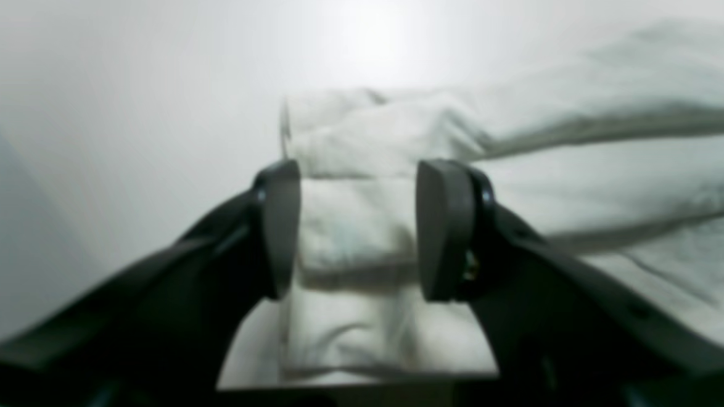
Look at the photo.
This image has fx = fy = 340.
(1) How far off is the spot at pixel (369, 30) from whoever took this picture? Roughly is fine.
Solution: ~0.17 m
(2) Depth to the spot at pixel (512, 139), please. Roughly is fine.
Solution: ~0.17 m
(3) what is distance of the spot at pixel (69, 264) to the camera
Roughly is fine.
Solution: ~0.17 m
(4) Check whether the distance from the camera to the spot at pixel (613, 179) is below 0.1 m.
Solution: No
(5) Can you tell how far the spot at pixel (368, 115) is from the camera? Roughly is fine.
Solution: ~0.17 m
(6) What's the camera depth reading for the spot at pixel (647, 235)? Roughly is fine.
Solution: ~0.17 m
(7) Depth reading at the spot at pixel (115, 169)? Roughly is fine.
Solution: ~0.17 m
